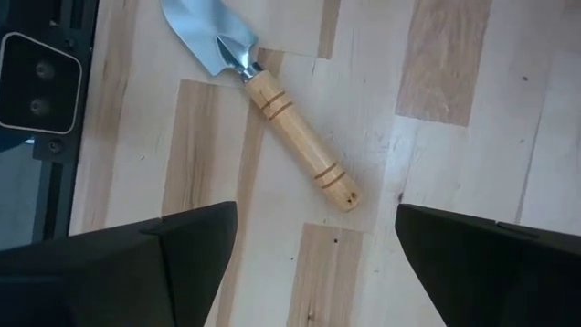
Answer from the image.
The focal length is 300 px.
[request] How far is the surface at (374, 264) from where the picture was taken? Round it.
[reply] 7 in.
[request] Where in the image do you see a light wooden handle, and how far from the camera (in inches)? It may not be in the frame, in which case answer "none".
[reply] (294, 136), 7 in
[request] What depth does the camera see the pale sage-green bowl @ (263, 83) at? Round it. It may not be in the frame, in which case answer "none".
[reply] none
